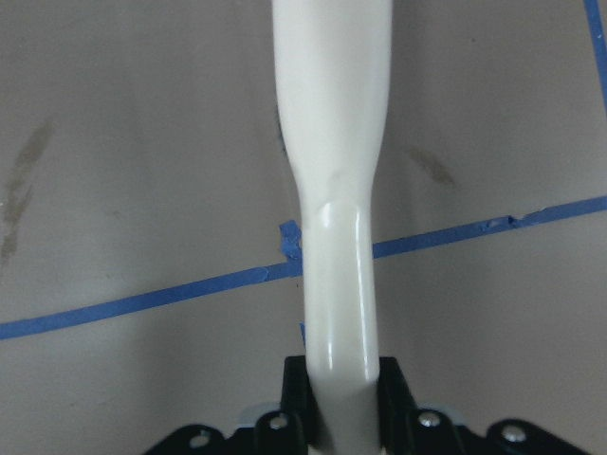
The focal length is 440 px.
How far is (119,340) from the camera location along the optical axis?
289 millimetres

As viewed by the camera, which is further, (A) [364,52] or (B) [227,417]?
(B) [227,417]

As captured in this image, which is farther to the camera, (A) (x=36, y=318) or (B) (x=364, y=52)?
(A) (x=36, y=318)

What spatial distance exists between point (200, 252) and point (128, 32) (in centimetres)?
14.7

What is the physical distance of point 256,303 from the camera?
0.29 meters

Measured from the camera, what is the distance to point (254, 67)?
28.9 cm

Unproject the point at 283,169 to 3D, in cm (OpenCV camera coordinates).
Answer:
(-1.9, -3.8, 29.3)

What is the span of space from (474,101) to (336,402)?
24.1 cm

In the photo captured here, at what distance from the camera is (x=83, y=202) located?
0.930ft

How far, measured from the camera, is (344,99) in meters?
0.14

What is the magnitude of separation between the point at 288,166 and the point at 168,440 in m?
0.21

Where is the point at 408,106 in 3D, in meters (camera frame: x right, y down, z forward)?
(0.066, -0.082, 0.300)

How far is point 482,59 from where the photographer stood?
0.30m

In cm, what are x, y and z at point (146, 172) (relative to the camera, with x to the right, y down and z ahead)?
(-10.6, -3.5, 28.6)

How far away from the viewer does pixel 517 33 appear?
304 millimetres

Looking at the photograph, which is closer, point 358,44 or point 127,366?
point 358,44

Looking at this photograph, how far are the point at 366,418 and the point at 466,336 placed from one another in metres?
0.18

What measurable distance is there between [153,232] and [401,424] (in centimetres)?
22.0

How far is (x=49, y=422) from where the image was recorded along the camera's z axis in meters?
0.29

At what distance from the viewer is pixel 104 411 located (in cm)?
29.0

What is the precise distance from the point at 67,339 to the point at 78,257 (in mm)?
54
